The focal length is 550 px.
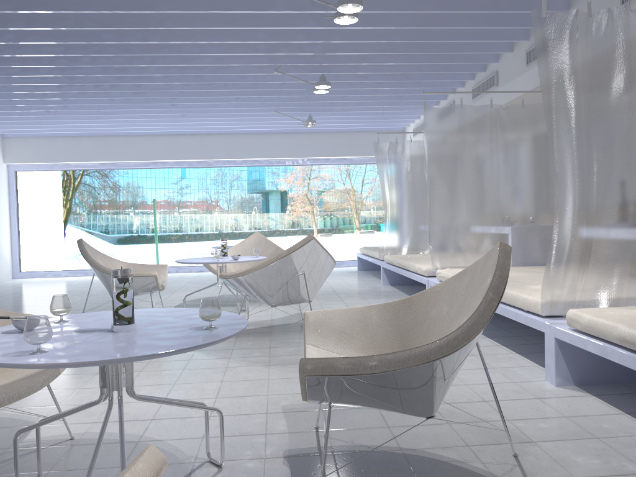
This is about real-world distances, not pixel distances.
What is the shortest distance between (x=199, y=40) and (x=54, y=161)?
5880 mm

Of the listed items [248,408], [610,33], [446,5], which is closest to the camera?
[248,408]

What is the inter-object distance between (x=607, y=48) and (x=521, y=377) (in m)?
1.72

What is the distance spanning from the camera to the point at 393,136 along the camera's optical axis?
9.96 m

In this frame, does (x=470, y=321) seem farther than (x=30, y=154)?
No

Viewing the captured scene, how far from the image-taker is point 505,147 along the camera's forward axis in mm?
4962

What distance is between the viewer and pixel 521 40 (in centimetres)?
505

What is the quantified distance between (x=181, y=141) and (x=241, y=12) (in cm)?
579

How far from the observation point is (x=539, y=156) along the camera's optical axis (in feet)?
16.4

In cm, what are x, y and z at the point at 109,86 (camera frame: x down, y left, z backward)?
(-179, 246, -648)

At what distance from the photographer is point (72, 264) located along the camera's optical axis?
37.1ft

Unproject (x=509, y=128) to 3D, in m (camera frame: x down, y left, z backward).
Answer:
(-0.99, -1.73, -4.96)

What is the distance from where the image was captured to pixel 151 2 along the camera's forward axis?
4114mm

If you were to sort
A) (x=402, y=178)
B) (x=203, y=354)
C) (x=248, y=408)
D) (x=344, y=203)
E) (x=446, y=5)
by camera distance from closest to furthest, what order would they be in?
1. (x=248, y=408)
2. (x=203, y=354)
3. (x=446, y=5)
4. (x=402, y=178)
5. (x=344, y=203)

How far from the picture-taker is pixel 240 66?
5899mm

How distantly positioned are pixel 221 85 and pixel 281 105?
1.27m

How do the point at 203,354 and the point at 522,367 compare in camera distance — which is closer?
the point at 522,367

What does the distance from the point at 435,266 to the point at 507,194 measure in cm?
95

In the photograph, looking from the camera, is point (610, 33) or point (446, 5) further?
point (446, 5)

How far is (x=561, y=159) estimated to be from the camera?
9.14 ft

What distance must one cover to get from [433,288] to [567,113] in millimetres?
1235

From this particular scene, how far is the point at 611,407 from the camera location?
2.40m

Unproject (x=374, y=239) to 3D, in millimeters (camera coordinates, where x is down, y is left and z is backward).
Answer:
(20, -1202, -11783)
